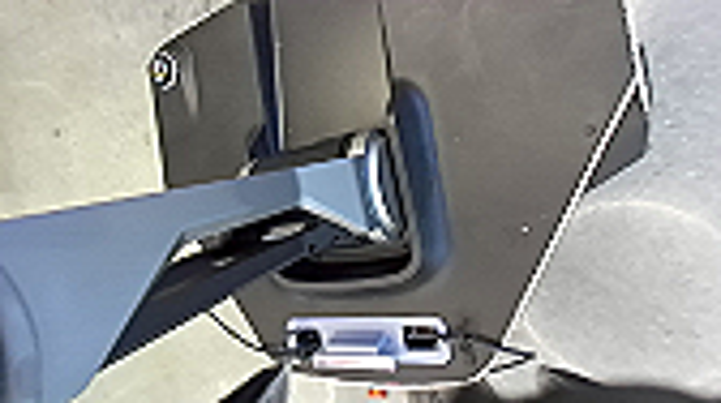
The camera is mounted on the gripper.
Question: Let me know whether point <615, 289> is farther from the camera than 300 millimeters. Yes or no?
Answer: yes

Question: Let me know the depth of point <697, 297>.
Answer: about 59.5 centimeters

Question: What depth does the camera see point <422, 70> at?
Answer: about 42.5 centimeters

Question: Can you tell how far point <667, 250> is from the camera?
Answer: about 59.9 centimeters

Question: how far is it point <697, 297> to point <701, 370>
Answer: about 12.1 centimeters

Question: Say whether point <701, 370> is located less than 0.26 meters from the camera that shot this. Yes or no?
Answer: no

